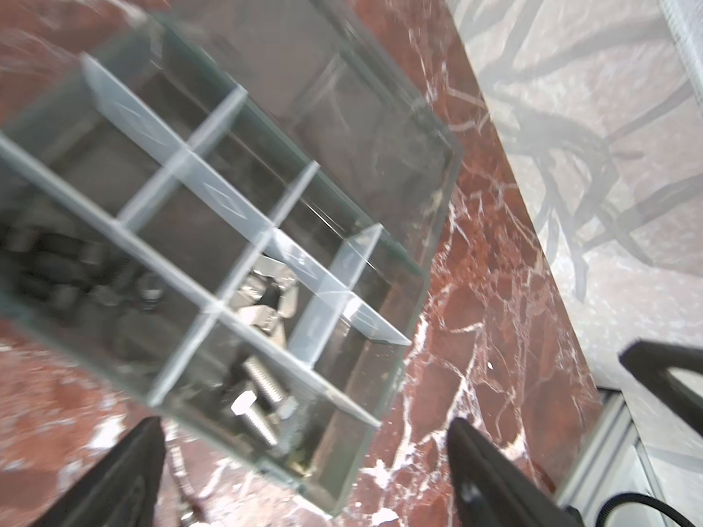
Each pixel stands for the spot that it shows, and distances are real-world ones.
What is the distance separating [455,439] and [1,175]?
0.263m

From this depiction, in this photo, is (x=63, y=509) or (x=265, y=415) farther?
(x=265, y=415)

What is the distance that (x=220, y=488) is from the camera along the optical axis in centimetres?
22.9

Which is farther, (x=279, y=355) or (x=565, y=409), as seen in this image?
(x=565, y=409)

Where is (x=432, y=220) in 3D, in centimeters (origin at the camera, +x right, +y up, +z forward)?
(9.1, 4.7, 39.1)

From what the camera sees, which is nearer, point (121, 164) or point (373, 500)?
point (121, 164)

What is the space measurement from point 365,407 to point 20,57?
1.144 ft

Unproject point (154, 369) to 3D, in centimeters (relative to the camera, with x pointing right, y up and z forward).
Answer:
(-13.9, -7.0, 21.2)

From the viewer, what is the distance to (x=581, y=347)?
54.3cm

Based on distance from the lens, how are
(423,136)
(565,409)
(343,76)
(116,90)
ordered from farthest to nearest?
(565,409)
(423,136)
(343,76)
(116,90)

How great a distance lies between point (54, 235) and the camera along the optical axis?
0.587 feet

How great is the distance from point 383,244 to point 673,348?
0.609ft

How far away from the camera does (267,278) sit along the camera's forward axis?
254 mm

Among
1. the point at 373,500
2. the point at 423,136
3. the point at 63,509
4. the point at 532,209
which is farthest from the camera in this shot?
the point at 532,209

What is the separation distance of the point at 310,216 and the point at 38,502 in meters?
0.261

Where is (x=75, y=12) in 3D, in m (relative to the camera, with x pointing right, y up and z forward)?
(-0.208, 0.177, 0.212)

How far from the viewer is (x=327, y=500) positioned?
9.36 inches

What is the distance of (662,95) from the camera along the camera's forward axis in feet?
1.412

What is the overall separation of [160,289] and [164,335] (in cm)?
4.1

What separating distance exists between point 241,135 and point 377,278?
18.2 centimetres

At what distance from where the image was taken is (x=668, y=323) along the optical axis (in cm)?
50.9

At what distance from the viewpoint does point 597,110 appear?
1.552 feet

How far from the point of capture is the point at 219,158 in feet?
0.845
